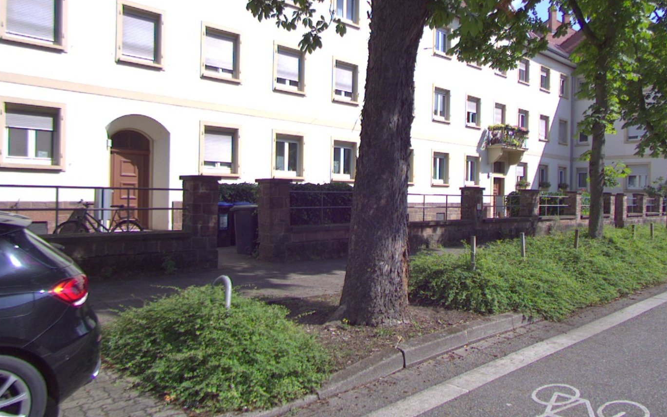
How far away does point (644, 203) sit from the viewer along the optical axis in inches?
975

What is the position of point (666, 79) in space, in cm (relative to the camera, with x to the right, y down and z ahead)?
(996, -371, 1463)

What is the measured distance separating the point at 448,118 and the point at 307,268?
16.7 m

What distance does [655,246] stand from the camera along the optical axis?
1065cm

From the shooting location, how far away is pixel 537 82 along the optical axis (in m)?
29.3

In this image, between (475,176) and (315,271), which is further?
(475,176)

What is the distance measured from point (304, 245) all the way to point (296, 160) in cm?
819

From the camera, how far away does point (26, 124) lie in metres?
11.9

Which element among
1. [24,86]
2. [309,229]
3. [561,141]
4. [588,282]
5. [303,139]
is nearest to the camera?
[588,282]

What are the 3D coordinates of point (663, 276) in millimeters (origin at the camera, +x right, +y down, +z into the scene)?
(6162, 1214, 9226)

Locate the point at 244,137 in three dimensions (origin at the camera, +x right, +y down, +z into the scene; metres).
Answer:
(-2.96, -2.28, 15.92)

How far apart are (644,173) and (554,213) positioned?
1385 cm

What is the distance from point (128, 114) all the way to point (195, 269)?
23.2ft

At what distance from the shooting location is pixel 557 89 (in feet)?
102

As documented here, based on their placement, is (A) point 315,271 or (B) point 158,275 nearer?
(B) point 158,275

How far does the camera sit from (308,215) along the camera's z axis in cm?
1095

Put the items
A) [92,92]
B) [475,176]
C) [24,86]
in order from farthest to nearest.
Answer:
[475,176] → [92,92] → [24,86]

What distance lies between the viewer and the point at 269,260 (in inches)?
379

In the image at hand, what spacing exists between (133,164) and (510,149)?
20.6m

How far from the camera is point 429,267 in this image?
22.3 ft

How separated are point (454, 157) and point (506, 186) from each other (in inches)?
203

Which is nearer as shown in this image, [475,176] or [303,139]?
[303,139]

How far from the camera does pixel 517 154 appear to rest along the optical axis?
89.2 ft
